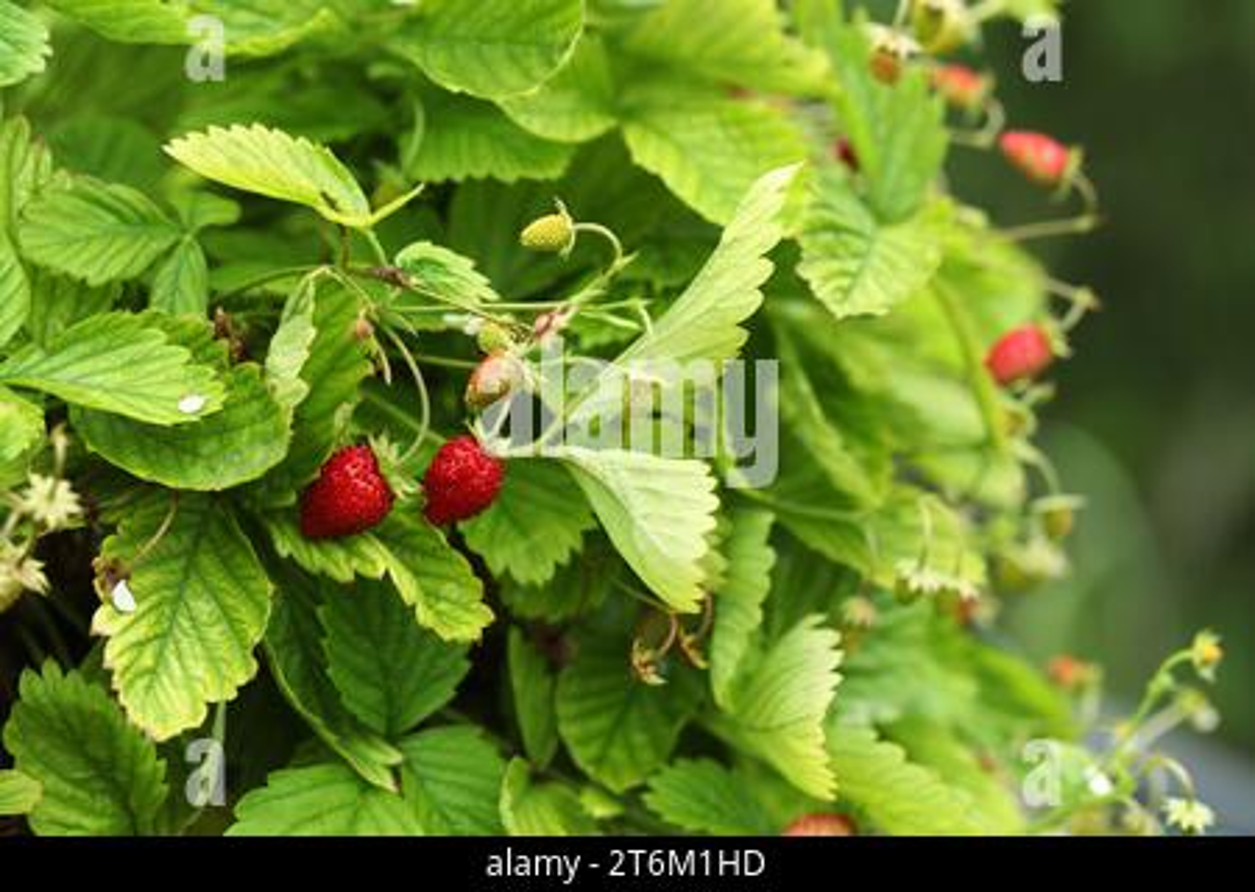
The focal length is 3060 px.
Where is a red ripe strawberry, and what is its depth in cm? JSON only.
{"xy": [347, 494], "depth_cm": 47.5}
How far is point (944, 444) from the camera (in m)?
0.602
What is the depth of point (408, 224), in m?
0.535
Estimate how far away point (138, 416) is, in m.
0.464
